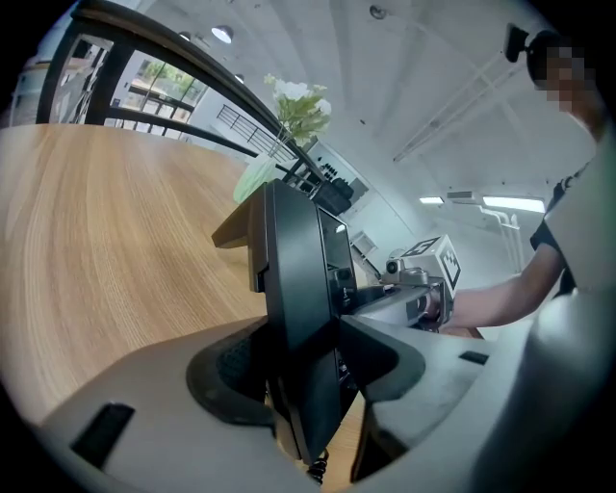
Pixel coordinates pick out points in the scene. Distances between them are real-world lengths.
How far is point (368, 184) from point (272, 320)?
574.4cm

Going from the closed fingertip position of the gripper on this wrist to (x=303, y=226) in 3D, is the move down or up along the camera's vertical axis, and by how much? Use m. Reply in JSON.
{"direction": "up", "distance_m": 0.067}

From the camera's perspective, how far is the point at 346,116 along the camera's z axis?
3.988 m

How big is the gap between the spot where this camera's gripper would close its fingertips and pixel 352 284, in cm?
4.1

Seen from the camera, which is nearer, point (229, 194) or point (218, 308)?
point (218, 308)

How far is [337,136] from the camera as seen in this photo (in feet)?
14.880

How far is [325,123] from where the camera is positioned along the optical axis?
266mm

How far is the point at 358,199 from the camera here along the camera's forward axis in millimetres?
5090

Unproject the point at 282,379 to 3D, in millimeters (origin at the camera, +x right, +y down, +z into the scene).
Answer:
(-14, 79, 69)

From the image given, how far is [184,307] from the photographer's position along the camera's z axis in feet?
0.364

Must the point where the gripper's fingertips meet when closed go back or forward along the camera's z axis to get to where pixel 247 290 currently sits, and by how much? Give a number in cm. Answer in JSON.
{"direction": "forward", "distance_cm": 7.2}

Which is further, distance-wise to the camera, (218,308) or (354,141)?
(354,141)

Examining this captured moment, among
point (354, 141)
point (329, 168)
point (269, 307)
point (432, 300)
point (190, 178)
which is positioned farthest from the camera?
point (329, 168)

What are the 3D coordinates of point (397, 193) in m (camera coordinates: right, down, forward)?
(3.277, -1.949, 4.524)

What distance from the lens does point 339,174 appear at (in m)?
5.239

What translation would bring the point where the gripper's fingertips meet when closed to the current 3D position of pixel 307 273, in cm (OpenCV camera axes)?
(-0.7, -3.7, -2.1)

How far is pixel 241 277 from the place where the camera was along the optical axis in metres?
0.188

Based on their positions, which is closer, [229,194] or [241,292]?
[241,292]

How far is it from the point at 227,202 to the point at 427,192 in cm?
578.0

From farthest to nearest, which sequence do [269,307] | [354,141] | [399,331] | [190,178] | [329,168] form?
[329,168] → [354,141] → [190,178] → [269,307] → [399,331]

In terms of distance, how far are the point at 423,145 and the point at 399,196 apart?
2205mm

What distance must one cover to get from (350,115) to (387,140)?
5.007 feet

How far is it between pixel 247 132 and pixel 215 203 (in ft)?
23.046

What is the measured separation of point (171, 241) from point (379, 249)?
5734mm

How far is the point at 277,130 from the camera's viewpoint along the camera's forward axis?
2.240 ft

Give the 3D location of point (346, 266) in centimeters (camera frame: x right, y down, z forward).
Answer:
(3.5, 1.6, 12.2)

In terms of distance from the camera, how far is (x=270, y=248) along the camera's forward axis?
0.082m
